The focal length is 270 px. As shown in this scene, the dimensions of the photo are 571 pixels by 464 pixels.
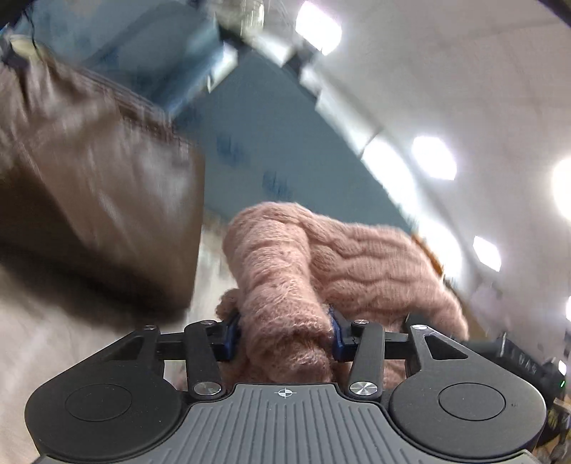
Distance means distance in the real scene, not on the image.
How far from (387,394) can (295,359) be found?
4.4cm

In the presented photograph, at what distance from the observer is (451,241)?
463.2 centimetres

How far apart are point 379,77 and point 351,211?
3.06 metres

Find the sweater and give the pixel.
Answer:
(321, 271)

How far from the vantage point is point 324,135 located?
385 mm

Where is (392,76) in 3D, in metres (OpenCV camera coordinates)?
(1.190, -1.904, 2.387)

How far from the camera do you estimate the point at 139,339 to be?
83 mm

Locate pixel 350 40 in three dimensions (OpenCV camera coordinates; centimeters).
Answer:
(70.5, -227.1, 222.8)

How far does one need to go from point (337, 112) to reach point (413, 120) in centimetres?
125.8

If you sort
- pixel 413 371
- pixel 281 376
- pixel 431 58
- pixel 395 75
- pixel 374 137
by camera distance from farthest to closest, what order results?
pixel 374 137 > pixel 395 75 > pixel 431 58 > pixel 281 376 > pixel 413 371

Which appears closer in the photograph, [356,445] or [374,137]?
[356,445]

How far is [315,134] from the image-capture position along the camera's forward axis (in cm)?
38.0

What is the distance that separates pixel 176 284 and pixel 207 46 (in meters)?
0.33

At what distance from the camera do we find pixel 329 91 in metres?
3.59

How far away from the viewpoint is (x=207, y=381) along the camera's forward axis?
64 mm

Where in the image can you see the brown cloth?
(89, 171)

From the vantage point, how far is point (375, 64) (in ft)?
7.85

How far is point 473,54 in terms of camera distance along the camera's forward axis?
123.7cm

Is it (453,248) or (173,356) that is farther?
(453,248)
